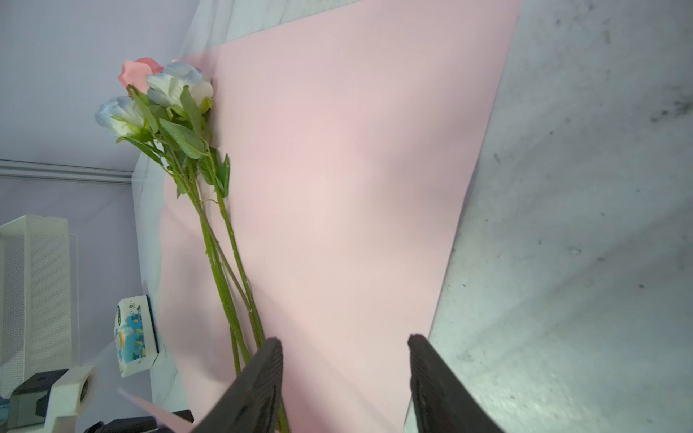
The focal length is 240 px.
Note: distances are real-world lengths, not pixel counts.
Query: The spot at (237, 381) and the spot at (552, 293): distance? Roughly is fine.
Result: about 13 cm
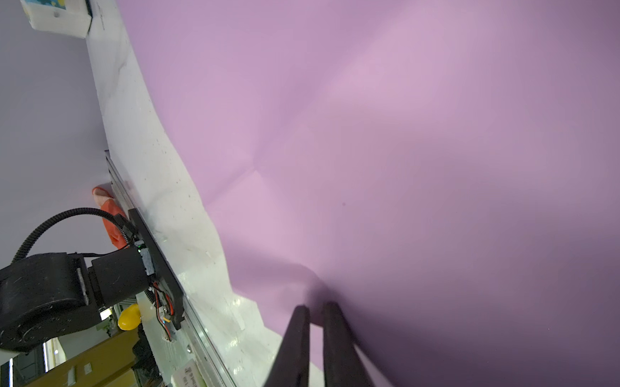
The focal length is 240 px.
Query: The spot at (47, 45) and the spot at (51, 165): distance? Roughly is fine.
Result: about 21 cm
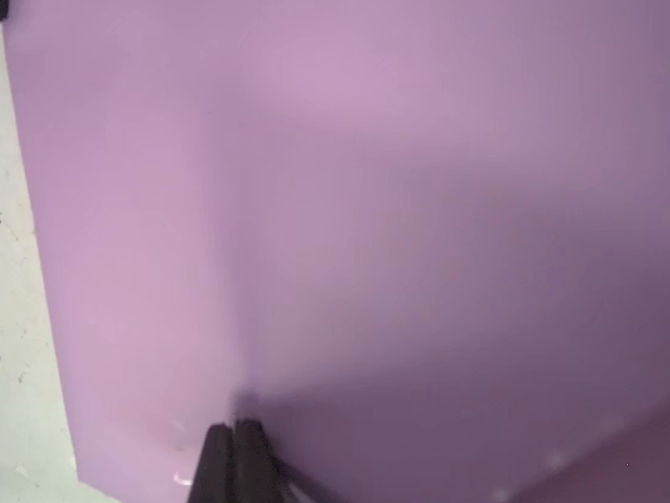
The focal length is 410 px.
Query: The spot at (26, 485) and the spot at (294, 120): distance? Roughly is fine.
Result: about 18 cm
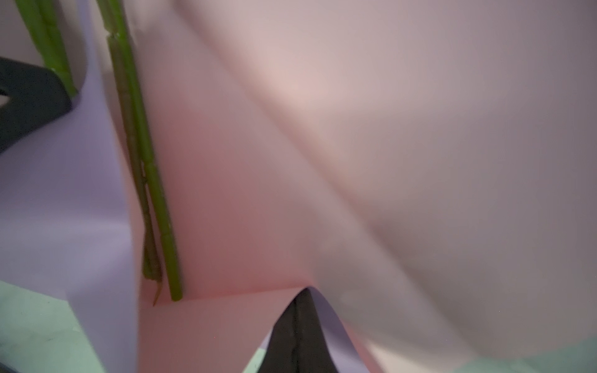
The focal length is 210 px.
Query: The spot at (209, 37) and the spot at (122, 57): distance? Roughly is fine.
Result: about 4 cm
